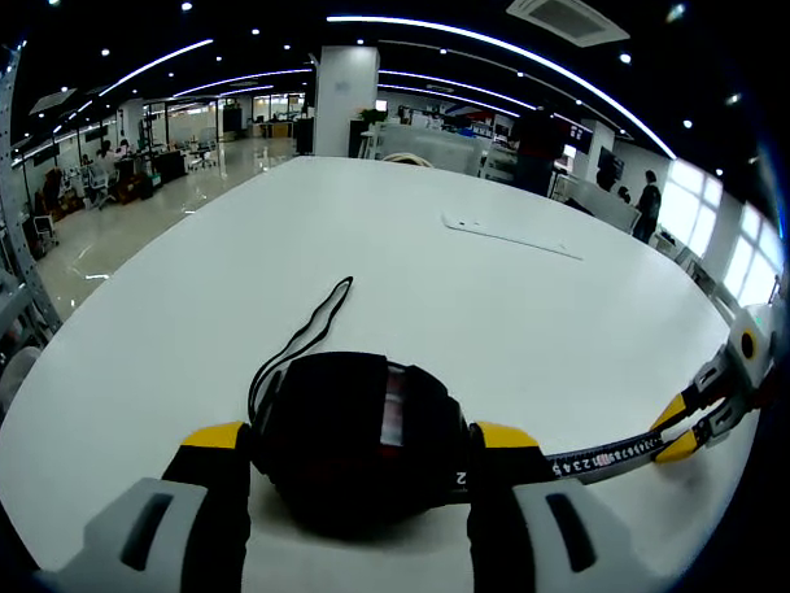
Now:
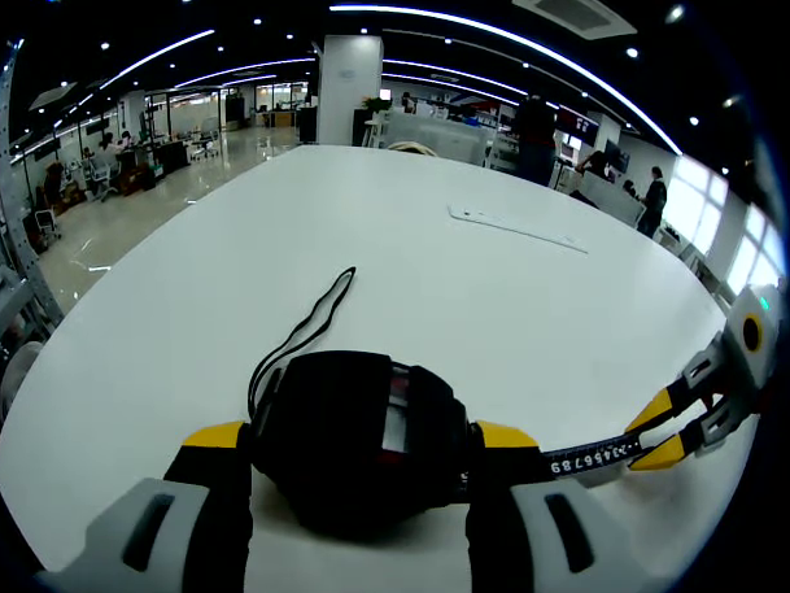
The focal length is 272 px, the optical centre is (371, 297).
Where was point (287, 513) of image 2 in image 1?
[285, 515]
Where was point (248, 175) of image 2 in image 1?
[245, 186]
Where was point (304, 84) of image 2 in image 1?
[300, 95]
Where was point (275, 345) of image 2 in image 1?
[275, 352]
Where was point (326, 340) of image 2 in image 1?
[325, 345]
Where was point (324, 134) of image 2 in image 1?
[321, 145]
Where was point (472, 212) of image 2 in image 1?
[468, 222]
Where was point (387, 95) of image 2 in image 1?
[383, 106]
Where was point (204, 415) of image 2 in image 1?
[203, 420]
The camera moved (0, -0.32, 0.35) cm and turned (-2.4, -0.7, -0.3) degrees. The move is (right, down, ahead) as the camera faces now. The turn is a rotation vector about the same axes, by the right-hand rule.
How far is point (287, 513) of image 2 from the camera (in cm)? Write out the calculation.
Same point in image 1: (285, 515)
Lens distortion: too large to triangulate
Depth by eye ≈ 10.2 cm
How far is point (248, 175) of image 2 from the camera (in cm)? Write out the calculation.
Same point in image 1: (245, 186)
Lens distortion: too large to triangulate
Depth by eye ≈ 52.5 cm
